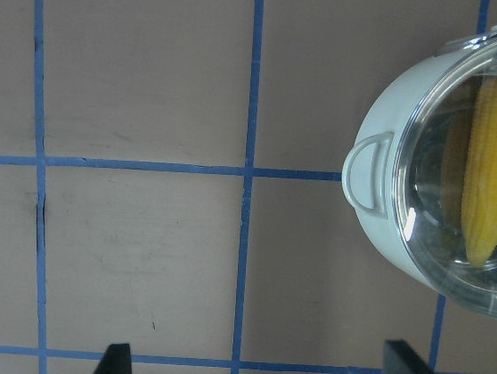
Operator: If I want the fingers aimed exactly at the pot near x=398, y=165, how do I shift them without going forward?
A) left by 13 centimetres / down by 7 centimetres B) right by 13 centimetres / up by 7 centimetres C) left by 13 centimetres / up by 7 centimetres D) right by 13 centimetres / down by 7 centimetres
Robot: B
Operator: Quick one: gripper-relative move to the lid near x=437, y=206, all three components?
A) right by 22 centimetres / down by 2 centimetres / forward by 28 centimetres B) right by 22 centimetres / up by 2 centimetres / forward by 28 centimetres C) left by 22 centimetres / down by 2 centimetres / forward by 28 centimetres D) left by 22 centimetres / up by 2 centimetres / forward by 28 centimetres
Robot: B
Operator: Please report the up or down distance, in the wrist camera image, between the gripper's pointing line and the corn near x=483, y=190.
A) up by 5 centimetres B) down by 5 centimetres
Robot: A
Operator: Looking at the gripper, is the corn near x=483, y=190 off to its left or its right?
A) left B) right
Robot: B
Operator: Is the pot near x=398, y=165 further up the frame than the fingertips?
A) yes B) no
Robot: A
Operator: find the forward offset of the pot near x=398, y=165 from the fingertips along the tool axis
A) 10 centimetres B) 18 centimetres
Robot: B
